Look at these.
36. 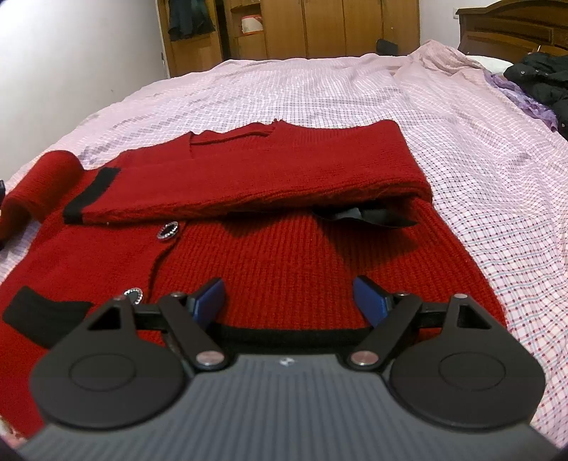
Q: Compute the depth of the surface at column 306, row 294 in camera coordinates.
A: 14.9 cm
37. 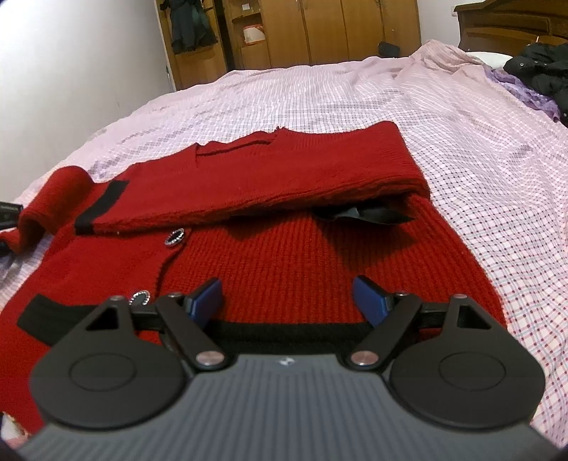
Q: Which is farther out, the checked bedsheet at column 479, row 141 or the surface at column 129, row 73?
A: the surface at column 129, row 73
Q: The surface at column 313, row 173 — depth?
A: 24.6 cm
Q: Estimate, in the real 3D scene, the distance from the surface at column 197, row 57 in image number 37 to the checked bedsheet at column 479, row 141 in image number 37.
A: 345.8 cm
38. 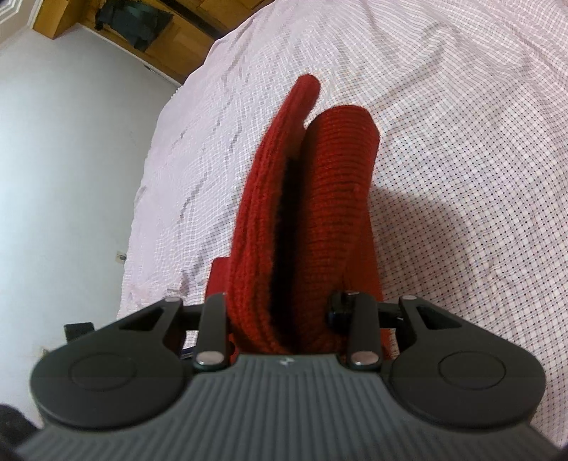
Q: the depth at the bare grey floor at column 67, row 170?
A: 155.2 cm
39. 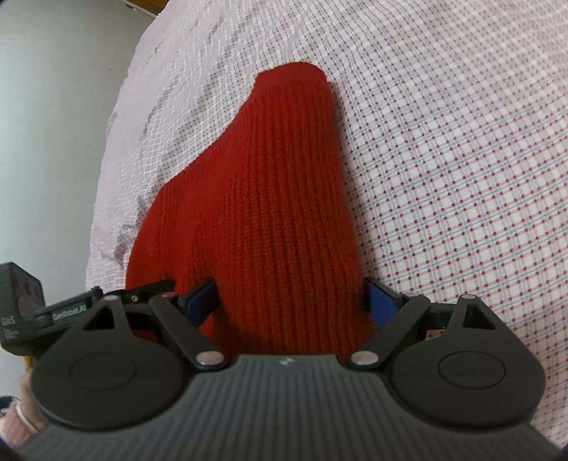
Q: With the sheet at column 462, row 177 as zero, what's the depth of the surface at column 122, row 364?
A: -7.5 cm
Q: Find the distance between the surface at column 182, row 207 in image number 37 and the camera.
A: 23.6 cm
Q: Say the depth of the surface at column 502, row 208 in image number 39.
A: 10.5 cm
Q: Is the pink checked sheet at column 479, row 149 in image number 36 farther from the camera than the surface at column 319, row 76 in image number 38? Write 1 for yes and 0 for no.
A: 0
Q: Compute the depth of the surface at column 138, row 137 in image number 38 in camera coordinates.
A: 224.7 cm
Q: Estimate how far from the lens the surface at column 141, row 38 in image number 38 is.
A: 203.6 cm
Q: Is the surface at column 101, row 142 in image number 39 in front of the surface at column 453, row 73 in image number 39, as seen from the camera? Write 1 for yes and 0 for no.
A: 0
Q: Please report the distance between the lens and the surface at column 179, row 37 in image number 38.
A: 231.5 cm
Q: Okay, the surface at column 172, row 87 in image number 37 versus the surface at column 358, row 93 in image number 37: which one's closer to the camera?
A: the surface at column 358, row 93 in image number 37
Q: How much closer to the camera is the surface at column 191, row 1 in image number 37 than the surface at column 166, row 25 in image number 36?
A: 34.9 cm
